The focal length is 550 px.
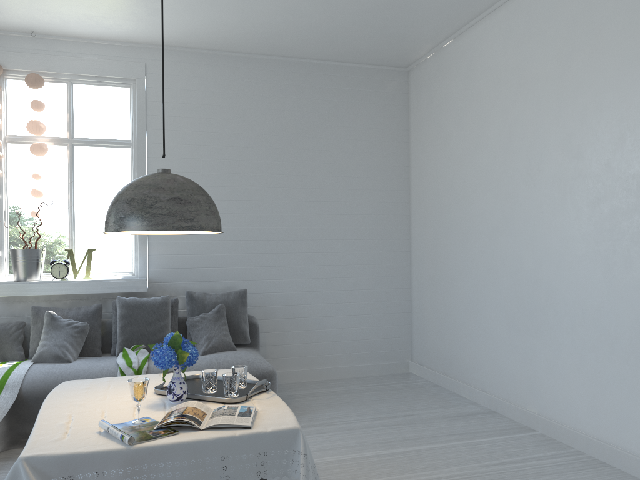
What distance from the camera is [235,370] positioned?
10.1 feet

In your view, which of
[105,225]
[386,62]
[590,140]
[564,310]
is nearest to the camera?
[105,225]

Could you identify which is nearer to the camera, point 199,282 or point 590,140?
point 590,140

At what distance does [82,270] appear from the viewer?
5.74 meters

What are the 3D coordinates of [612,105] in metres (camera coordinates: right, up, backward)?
(1.99, 0.98, -3.76)

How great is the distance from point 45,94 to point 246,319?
10.1ft

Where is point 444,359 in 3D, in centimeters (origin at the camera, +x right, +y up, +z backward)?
(134, -117, -597)

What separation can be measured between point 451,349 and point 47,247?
14.1ft

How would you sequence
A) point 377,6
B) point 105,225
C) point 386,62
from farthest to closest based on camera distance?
1. point 386,62
2. point 377,6
3. point 105,225

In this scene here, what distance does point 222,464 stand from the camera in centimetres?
230

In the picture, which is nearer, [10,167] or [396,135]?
[10,167]

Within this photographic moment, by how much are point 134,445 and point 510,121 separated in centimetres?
402

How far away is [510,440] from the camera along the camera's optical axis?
429 centimetres

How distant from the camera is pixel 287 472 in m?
2.39

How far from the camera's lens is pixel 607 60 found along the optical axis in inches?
149

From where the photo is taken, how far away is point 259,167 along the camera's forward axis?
20.4ft

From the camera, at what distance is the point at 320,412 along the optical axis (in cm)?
507

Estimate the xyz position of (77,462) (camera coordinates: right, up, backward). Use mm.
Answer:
(-937, -821, -2144)

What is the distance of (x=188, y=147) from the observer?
598 centimetres

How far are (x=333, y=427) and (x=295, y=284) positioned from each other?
2044mm

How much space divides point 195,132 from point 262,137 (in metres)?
0.74

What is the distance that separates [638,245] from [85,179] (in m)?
5.03

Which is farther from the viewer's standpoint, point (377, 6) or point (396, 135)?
point (396, 135)
